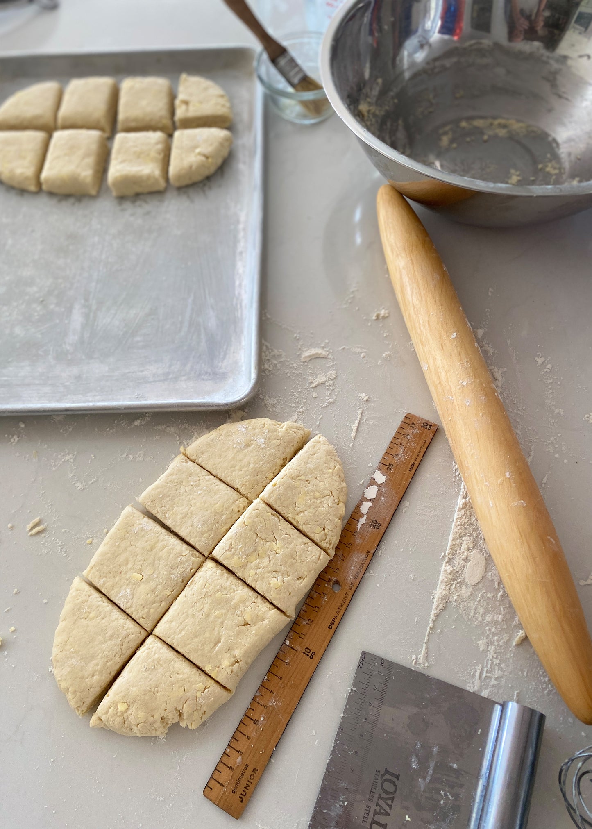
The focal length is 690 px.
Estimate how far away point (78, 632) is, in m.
0.409
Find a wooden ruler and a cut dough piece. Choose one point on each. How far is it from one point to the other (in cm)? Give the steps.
Wooden ruler: at (316, 623), depth ≈ 41.7 cm
Cut dough piece: at (158, 694), depth ≈ 38.9 cm
Gap in the image plane ≈ 9.5 cm
Depth gap = 41.7 - 38.9 = 2.8 cm
Straight-line distance = sqrt(gap in the image plane^2 + depth gap^2) = sqrt(9.5^2 + 2.8^2) = 9.9 cm
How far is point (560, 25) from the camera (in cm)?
54.2
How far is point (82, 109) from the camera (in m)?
0.606
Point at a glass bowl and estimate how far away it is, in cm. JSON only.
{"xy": [283, 88], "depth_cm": 63.6}
